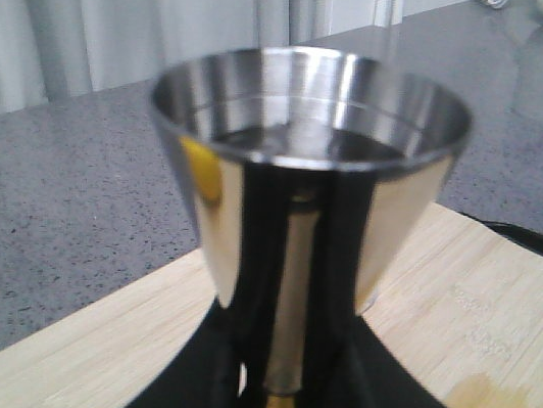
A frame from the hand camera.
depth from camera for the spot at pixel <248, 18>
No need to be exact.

65 centimeters

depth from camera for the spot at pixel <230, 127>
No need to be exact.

10 centimeters

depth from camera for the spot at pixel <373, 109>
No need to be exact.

10 centimeters

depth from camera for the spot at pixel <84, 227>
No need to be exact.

33 centimeters

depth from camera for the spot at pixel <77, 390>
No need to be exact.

21 centimeters

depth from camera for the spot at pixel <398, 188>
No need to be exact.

6 centimeters

